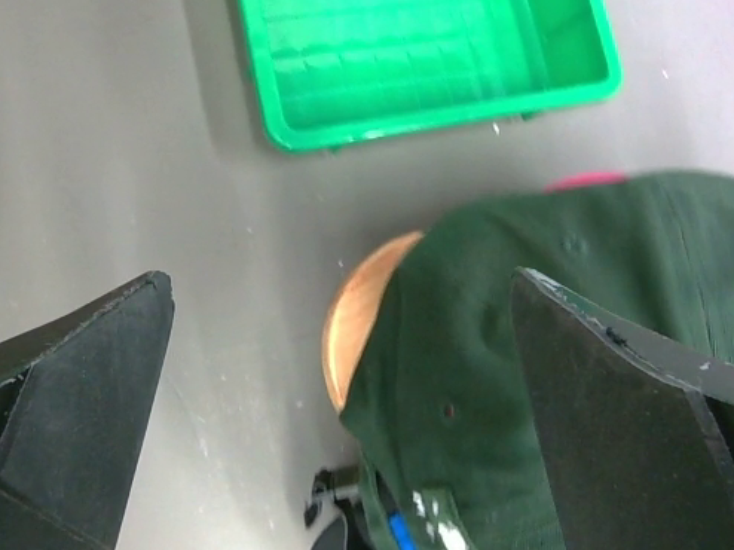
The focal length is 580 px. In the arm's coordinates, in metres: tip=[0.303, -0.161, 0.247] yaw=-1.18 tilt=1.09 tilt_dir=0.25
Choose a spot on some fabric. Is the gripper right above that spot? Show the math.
Fabric: pixel (440, 327)
Spot straight below the gripper: (246, 308)
Gap right in the picture ≈ 0.046 m
Gap up in the picture ≈ -0.011 m
Picture right, in the arm's axes = (cos(yaw), sin(yaw)) = (cos(-1.18), sin(-1.18)) = (0.381, -0.925)
Picture up, in the arm's axes = (-sin(yaw), cos(yaw)) = (0.925, 0.381)
Move = gap right × picture right + gap up × picture up = 0.046 × (0.381, -0.925) + (-0.011) × (0.925, 0.381) = (0.007, -0.047) m
Target = tip + move = (0.303, -0.161) + (0.007, -0.047) = (0.310, -0.208) m
Distance to move = √(0.007² + (-0.047)²) = 0.048 m
Lined up (within 0.02 m)? 0.048 ≥ 0.02, so no
